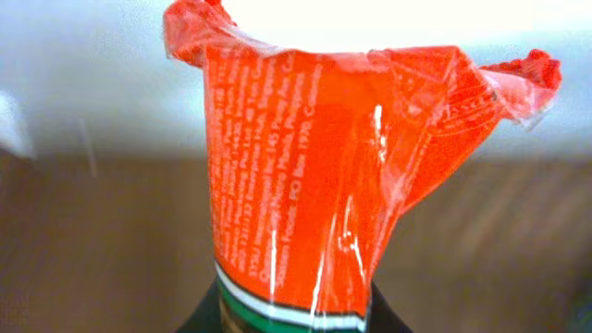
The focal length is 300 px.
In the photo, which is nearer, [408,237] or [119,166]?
[408,237]

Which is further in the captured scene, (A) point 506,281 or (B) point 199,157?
(B) point 199,157

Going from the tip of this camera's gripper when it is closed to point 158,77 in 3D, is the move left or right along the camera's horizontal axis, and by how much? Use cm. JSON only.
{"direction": "left", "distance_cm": 14.3}

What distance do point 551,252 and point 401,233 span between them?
156 mm

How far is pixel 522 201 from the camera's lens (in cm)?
34.3

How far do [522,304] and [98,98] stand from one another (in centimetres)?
51.3

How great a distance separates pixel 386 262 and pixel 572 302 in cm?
18.1

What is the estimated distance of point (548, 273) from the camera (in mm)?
309

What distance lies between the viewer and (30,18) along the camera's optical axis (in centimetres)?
25.5

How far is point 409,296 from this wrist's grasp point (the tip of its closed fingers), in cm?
26.5

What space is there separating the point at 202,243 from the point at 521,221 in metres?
0.36

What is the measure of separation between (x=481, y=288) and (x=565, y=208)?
14.0 cm

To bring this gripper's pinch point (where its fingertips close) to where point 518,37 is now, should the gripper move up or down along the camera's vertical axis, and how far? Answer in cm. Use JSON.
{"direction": "up", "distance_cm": 13.9}

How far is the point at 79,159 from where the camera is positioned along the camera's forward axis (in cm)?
41.1

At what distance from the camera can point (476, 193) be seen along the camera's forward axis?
1.148 feet

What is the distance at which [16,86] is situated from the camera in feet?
1.12

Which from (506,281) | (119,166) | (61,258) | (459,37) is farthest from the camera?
(119,166)

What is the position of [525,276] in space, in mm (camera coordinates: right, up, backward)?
(239, -114, -310)

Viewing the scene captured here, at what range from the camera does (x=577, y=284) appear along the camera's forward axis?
0.30 meters

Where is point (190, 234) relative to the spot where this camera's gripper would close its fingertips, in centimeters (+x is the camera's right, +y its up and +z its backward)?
(-12.6, -4.6, -26.0)

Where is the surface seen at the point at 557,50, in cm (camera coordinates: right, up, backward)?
(22.0, 9.9, -25.1)

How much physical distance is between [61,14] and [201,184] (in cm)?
21.4

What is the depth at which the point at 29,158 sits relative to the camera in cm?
41.8

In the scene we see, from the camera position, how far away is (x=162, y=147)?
0.41m

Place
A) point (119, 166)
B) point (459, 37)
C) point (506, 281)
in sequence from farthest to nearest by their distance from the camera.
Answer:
point (119, 166)
point (506, 281)
point (459, 37)

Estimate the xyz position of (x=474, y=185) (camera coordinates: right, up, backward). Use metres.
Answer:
(0.211, -0.022, -0.354)

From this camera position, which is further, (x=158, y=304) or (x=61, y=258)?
(x=61, y=258)
